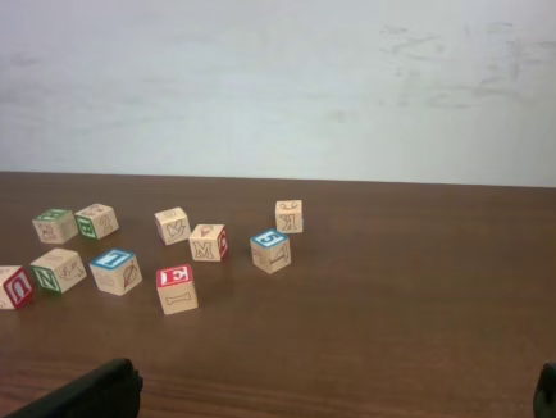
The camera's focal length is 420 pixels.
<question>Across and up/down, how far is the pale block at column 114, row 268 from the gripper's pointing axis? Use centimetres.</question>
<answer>Left by 20.7 centimetres, down by 12.2 centimetres</answer>
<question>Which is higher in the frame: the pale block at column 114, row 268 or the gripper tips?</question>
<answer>The pale block at column 114, row 268</answer>
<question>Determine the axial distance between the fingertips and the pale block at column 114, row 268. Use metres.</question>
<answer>About 0.263 metres</answer>
